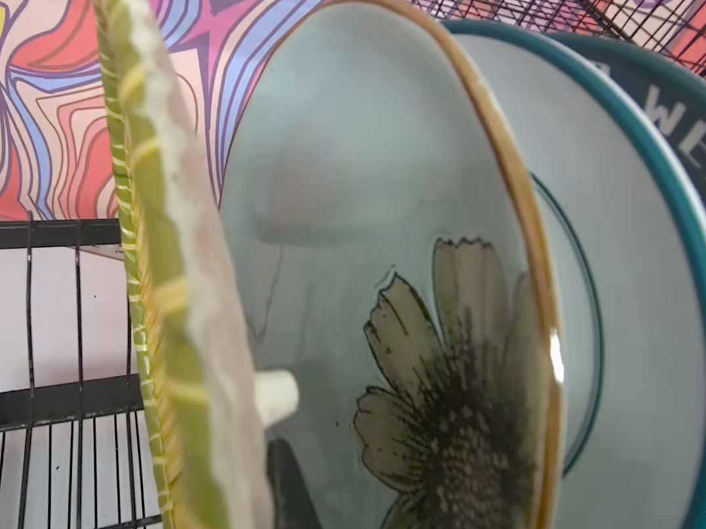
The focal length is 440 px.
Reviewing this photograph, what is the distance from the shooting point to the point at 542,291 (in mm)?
83

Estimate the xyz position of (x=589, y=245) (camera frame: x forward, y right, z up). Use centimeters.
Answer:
(13.6, 6.0, 0.6)

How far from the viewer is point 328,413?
17.1 cm

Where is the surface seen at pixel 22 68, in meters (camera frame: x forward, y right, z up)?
(0.379, -0.342, 0.190)

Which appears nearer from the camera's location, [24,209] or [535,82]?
[535,82]

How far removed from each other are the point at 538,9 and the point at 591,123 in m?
0.342

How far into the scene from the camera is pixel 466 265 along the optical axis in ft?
0.355

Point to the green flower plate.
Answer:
(380,230)

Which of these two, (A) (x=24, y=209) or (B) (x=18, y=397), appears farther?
(A) (x=24, y=209)

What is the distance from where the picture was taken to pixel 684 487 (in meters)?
0.115

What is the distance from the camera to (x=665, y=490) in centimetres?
11.8

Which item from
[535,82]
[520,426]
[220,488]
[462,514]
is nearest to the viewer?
[220,488]

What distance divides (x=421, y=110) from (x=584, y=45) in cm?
8.9

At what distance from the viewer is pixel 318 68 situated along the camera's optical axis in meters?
0.144

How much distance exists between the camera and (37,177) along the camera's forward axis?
0.459m

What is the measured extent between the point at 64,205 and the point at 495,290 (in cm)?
55.3

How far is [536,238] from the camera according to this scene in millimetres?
84

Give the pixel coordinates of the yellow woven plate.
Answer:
(181,299)

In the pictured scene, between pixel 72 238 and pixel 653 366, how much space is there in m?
0.237
